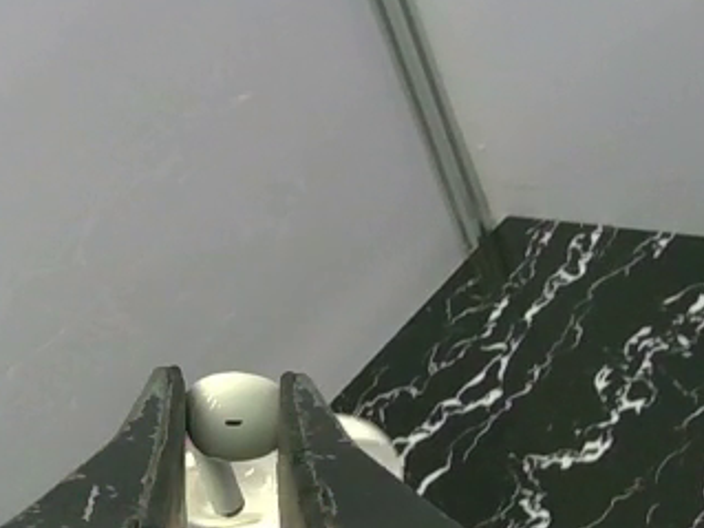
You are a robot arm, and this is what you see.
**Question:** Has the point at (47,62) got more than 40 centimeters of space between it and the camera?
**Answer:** yes

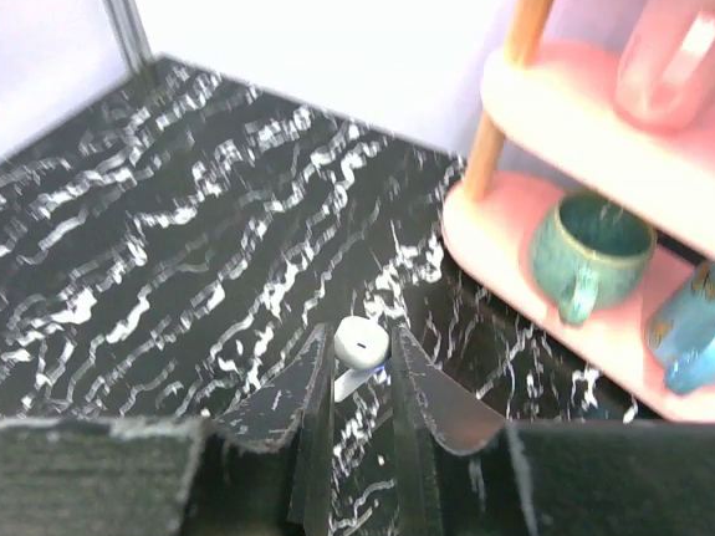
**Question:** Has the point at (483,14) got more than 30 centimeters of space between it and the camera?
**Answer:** yes

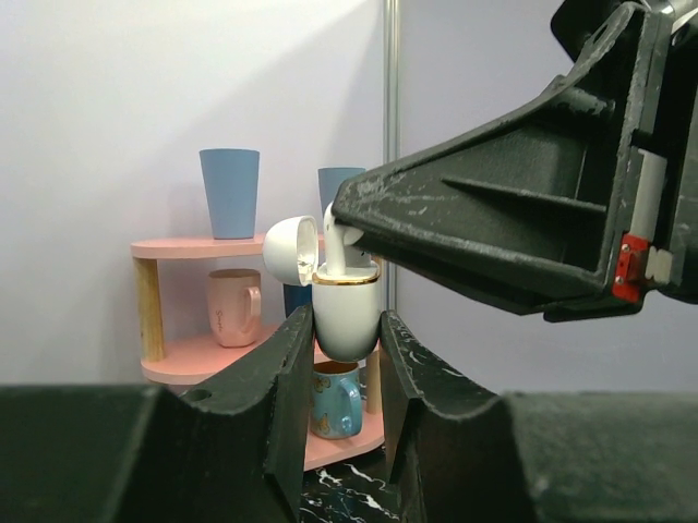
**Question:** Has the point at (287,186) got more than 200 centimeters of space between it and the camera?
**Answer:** no

